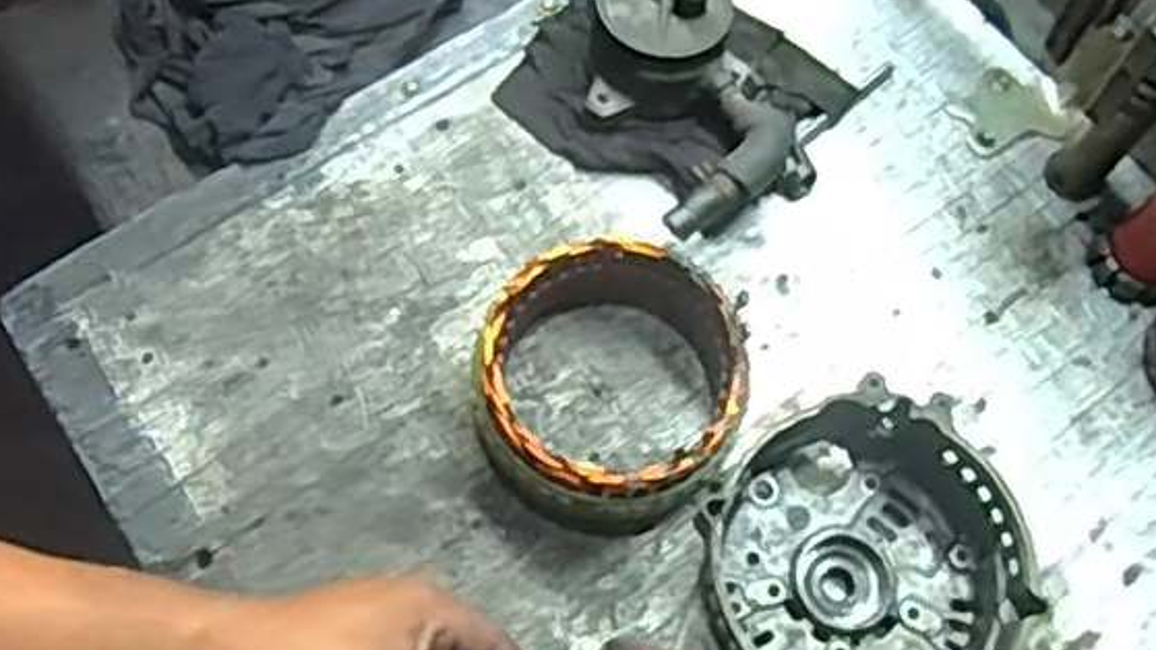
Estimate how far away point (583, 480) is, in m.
0.57
